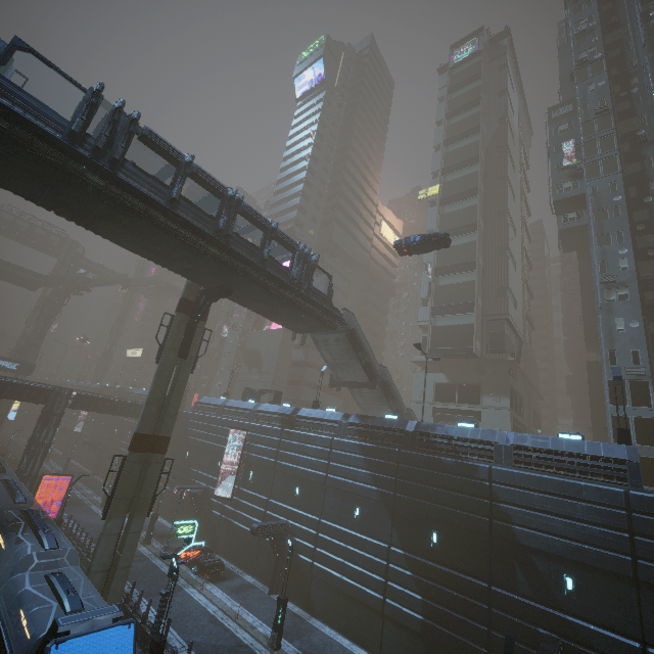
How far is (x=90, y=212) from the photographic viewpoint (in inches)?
627

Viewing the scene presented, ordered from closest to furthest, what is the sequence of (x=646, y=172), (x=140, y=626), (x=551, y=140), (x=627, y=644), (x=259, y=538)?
(x=627, y=644), (x=140, y=626), (x=259, y=538), (x=646, y=172), (x=551, y=140)

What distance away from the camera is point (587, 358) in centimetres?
6950

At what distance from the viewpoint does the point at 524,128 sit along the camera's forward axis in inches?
2625

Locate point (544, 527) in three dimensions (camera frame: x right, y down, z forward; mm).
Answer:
(11237, 10391, 16922)

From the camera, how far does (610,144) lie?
35.2 m

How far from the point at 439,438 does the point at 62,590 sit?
20406mm

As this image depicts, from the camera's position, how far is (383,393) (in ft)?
105

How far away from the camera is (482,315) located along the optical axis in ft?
140

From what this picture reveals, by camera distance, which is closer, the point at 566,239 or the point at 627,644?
the point at 627,644

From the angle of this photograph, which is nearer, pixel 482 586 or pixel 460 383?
pixel 482 586

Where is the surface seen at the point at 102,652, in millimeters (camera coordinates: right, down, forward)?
(-7208, 10459, 10508)

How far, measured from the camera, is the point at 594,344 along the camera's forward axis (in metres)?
45.3

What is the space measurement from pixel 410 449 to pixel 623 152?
3985 cm

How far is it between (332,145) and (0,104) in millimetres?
64987

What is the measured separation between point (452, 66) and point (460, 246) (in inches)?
1519

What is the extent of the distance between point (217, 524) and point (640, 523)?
31.9 metres

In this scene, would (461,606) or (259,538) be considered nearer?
(461,606)

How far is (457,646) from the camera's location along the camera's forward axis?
1741 centimetres

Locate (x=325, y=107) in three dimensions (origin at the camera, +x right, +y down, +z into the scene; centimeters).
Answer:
(-31, -4487, 6694)

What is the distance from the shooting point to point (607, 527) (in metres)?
15.7

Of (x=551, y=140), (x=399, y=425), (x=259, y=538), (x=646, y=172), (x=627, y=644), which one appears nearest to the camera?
(x=627, y=644)

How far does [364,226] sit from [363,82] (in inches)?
1315
